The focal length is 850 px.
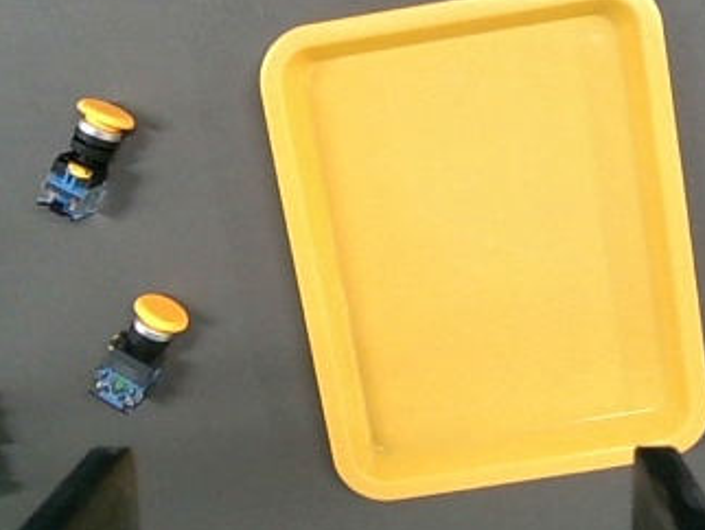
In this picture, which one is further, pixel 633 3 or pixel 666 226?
pixel 666 226

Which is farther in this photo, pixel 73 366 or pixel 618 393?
pixel 73 366

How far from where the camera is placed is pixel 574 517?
25.08 inches

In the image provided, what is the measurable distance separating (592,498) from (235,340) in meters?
0.287

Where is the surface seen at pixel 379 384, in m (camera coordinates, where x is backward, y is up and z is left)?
(-0.625, -0.085, -0.021)

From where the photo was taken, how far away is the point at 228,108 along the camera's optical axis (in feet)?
1.945

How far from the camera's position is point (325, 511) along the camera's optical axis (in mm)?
657

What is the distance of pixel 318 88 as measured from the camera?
0.578m

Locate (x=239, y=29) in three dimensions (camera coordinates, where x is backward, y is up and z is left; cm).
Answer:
(-57.9, 16.2, 7.7)

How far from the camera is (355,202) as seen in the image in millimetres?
595

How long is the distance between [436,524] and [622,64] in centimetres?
36.2

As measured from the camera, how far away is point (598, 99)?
0.561 m

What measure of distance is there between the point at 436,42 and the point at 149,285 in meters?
0.269

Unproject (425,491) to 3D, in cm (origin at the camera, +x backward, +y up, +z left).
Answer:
(-61.2, -15.8, -5.3)

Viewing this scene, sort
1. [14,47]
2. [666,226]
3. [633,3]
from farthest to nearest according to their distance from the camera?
1. [14,47]
2. [666,226]
3. [633,3]

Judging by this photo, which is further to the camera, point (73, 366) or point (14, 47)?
point (73, 366)

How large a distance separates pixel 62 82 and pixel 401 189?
9.83 inches

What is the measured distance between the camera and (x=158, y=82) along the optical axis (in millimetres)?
594

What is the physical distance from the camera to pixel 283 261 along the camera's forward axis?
2.015ft

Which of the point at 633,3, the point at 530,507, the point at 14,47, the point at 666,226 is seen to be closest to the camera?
the point at 633,3

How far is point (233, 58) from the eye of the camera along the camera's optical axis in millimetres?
584

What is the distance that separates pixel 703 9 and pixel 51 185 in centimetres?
45.5

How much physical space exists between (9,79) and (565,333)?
17.00 inches
